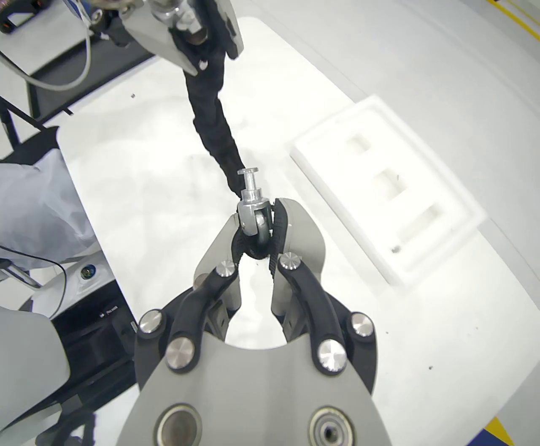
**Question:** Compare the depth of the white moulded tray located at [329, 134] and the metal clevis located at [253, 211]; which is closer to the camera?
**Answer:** The metal clevis

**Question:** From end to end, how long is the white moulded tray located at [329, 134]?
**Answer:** 32.1 centimetres

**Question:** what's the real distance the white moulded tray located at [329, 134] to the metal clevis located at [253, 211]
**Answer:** 33.9 centimetres

